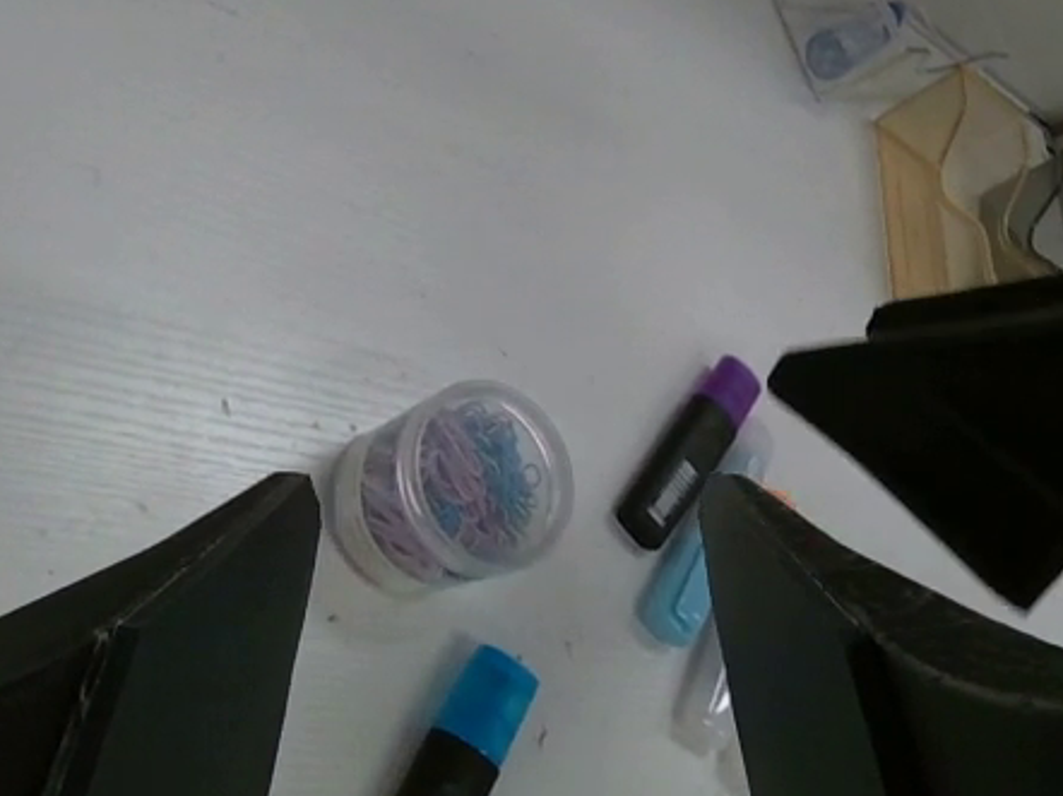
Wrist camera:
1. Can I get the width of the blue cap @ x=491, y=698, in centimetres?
Approx. 2.4 cm
